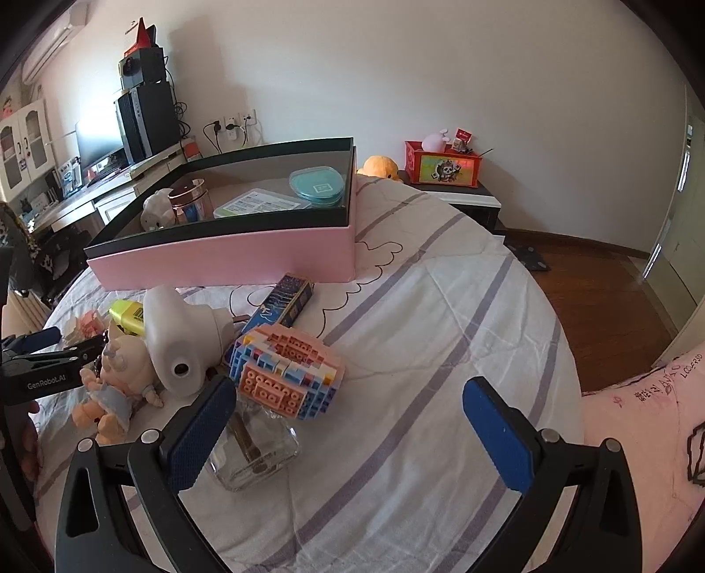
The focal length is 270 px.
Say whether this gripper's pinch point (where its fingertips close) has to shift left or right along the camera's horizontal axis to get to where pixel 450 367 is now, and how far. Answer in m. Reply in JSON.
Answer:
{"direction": "right", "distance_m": 0.057}

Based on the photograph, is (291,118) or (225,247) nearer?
(225,247)

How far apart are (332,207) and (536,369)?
0.163 meters

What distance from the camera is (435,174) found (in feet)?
3.563

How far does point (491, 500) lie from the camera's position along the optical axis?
87mm

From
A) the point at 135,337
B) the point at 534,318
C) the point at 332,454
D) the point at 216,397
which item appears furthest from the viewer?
the point at 534,318

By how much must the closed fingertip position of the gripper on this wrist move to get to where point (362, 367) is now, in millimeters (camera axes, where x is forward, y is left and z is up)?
(18, -7, 0)

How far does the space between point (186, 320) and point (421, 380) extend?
0.420 feet

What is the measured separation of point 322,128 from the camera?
112.8 cm

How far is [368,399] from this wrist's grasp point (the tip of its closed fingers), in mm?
17

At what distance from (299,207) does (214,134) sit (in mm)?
1343

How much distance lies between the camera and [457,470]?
101mm

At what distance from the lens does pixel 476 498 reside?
0.293 feet

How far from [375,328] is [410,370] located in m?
0.035

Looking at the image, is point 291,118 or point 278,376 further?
point 291,118

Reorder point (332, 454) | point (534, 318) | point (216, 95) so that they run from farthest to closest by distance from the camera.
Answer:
point (216, 95)
point (534, 318)
point (332, 454)

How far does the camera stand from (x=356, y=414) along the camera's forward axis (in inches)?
5.02

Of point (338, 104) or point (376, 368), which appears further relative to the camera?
point (338, 104)

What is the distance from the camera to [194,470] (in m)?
0.066

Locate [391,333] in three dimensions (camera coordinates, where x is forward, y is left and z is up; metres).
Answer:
(0.162, -0.027, -0.019)

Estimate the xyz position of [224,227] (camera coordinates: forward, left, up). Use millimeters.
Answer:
(171, 86, 52)

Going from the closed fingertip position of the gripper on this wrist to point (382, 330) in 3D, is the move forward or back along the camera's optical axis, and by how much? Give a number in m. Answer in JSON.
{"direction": "forward", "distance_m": 0.035}

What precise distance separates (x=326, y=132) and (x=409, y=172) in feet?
1.474

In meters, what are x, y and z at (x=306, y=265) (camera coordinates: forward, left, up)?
(0.191, 0.029, 0.026)

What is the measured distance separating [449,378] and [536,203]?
69.89 inches

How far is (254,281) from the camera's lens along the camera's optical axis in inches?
8.01

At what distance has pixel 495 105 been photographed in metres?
0.959
